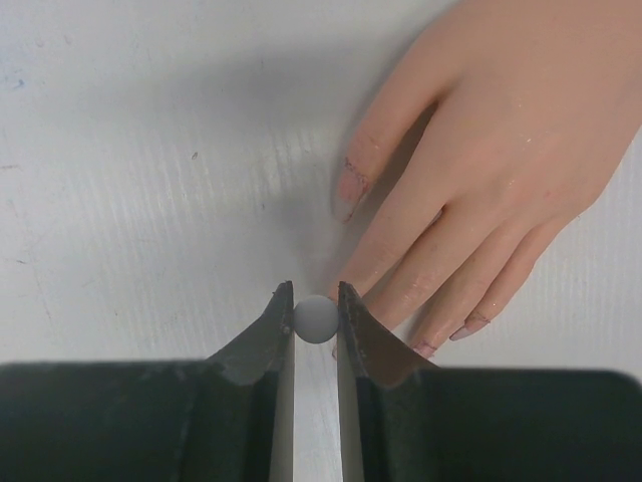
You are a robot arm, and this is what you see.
<question>Estimate how far the spot at pixel <200, 78> lies from the spot at pixel <306, 368> in the physical scene.</question>
<answer>137 mm</answer>
<question>The spot at pixel <610, 242> is it farther from camera than the round white cap at <316, 318>? True or false?</question>
<answer>true</answer>
<question>The spot at pixel <55, 333> is less than 110 mm from camera, true? True or false?</question>
<answer>false</answer>
